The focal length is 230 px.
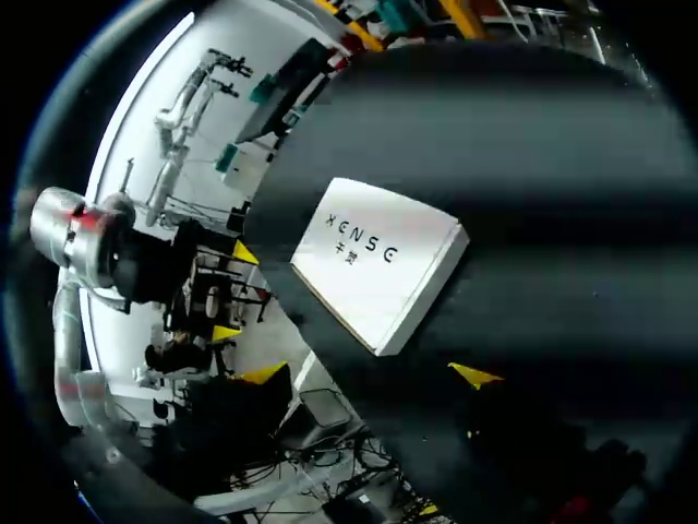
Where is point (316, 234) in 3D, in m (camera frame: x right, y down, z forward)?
(-0.066, -0.063, 0.306)

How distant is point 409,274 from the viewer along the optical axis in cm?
20.5

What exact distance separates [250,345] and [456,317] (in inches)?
91.84

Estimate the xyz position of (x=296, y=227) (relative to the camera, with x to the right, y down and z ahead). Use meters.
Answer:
(-0.135, -0.103, 0.427)

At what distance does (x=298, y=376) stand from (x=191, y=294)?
39.98 inches

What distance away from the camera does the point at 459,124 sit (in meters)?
0.24

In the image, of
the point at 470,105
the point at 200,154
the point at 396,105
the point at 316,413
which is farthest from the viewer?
the point at 200,154

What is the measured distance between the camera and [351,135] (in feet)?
1.25

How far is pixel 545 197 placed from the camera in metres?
0.17

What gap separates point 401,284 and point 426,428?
156 millimetres

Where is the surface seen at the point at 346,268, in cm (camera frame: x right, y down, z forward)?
(-2.1, -1.4, 25.7)

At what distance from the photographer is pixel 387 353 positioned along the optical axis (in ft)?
0.71

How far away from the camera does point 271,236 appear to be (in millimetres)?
493

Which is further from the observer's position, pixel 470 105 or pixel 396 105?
pixel 396 105

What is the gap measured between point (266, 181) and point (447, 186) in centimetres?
58.4

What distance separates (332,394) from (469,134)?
1220 mm

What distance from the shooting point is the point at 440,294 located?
0.739 ft

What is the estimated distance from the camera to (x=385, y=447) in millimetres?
221

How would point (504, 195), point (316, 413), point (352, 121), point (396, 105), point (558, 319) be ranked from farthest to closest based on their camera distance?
point (316, 413), point (352, 121), point (396, 105), point (504, 195), point (558, 319)

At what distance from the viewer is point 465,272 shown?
0.21 meters

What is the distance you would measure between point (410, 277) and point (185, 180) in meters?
3.00

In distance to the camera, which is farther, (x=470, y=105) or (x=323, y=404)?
(x=323, y=404)

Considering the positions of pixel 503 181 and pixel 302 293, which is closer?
pixel 503 181
